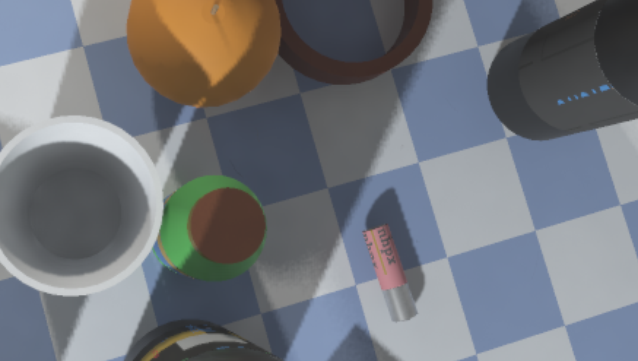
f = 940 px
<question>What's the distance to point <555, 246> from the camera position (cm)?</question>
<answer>54.5 cm</answer>
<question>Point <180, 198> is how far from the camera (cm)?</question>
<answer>40.1 cm</answer>
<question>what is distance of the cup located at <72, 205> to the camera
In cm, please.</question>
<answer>47.8 cm</answer>
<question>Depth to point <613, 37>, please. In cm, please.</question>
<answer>41.6 cm</answer>
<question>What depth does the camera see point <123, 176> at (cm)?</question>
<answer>44.8 cm</answer>
